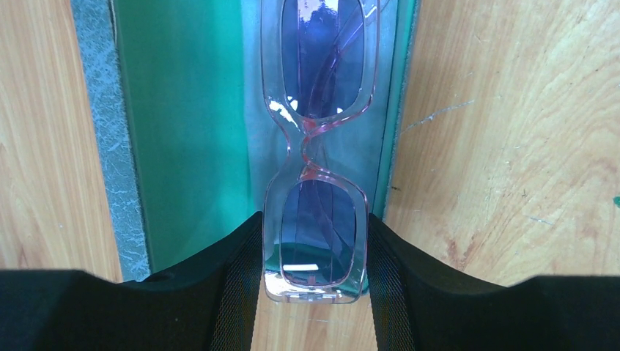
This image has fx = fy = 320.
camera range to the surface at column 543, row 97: 12.0 cm
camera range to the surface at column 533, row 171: 12.9 cm
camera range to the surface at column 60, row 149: 23.9 cm
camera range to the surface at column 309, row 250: 13.6 cm
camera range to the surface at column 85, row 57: 8.6 cm
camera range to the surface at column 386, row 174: 14.7 cm
